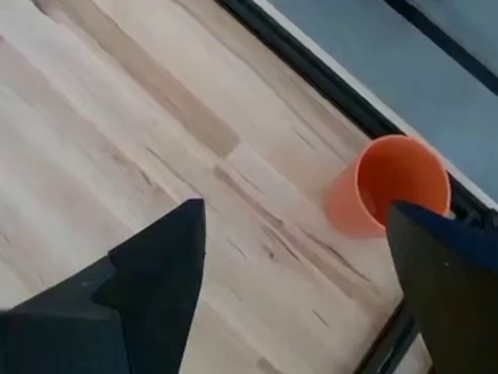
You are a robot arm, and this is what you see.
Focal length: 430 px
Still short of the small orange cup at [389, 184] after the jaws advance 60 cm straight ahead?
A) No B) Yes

A

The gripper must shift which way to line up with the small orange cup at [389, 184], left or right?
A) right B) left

A

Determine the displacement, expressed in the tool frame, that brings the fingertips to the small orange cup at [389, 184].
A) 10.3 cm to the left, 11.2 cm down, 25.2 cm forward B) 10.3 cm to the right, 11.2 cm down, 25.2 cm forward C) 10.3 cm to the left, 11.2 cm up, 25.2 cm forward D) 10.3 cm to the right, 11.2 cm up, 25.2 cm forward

B

